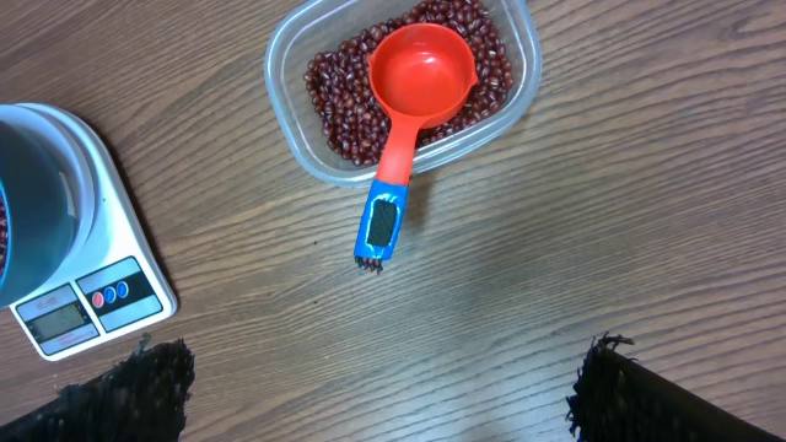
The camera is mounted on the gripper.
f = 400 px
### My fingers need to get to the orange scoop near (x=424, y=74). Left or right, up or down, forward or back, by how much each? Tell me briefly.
2.2 cm right, 4.9 cm up and 21.1 cm forward.

